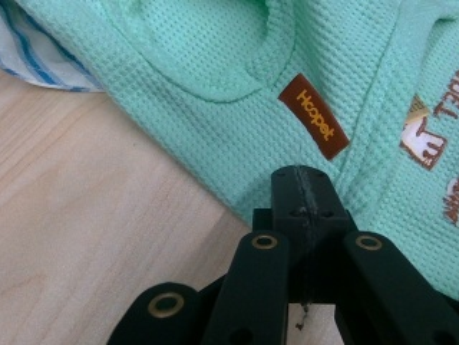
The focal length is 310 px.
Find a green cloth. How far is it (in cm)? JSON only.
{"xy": [194, 62], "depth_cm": 12.8}
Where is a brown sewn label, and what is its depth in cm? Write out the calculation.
Position in the image: (300, 97)
Edges: (289, 83), (340, 149)
Span in the image = sqrt((340 - 289)^2 + (149 - 83)^2) = 83 px
Actual span ≈ 3.4 cm
Depth = focal length * actual span / span in the image = 310 * 3.4 / 83 = 12.7 cm
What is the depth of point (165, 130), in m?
0.116
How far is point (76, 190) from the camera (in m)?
0.110
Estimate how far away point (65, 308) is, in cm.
9.9
